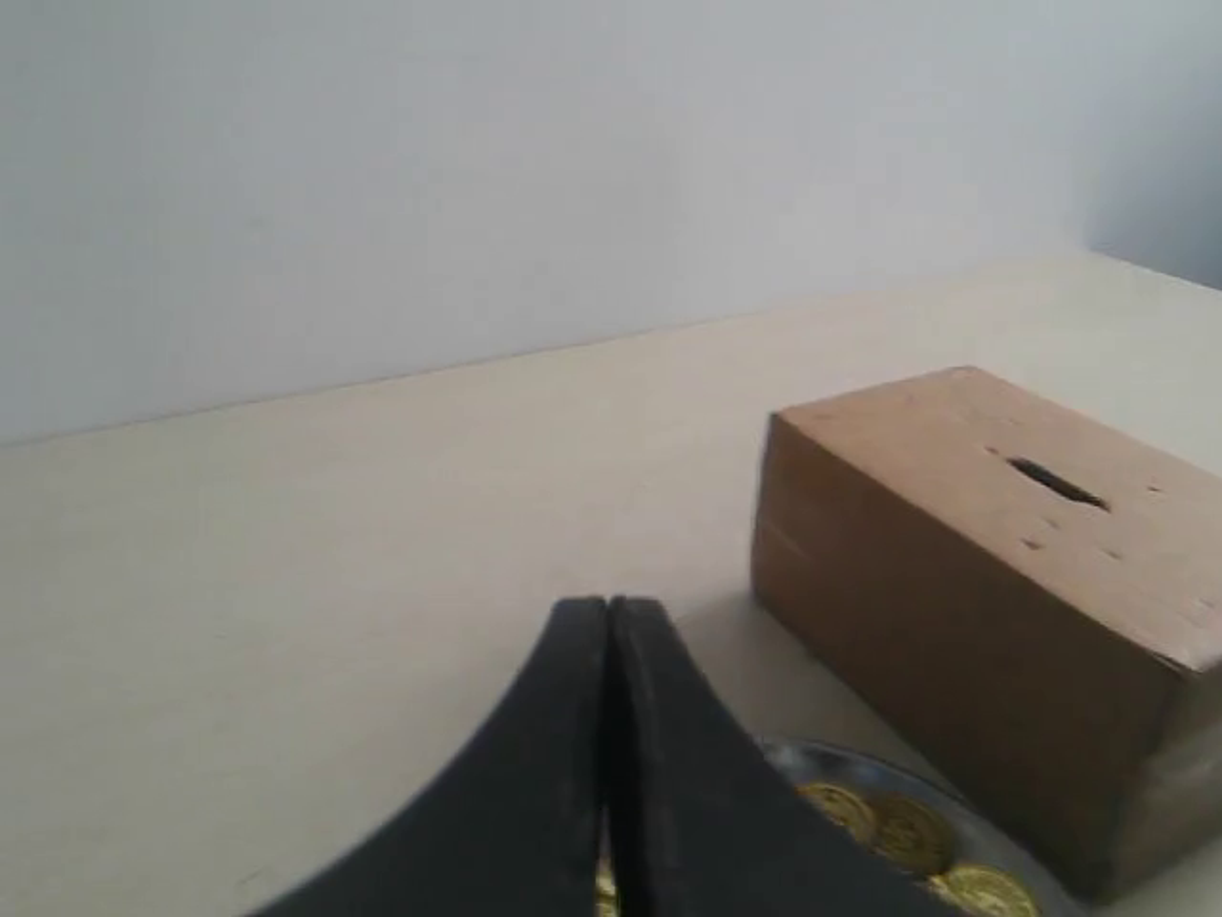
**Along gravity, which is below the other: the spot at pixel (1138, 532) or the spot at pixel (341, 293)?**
spot at pixel (341, 293)

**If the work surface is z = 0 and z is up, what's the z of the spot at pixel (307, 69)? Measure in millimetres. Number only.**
218

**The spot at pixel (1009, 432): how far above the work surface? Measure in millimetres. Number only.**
104

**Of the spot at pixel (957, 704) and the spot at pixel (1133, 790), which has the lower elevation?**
spot at pixel (957, 704)

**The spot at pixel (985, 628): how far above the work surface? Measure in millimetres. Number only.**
77

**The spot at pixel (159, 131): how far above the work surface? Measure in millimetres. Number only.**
186

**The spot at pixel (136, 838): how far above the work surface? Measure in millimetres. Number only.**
0

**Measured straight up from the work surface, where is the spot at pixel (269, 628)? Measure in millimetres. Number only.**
0

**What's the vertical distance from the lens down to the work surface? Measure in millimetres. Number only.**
295

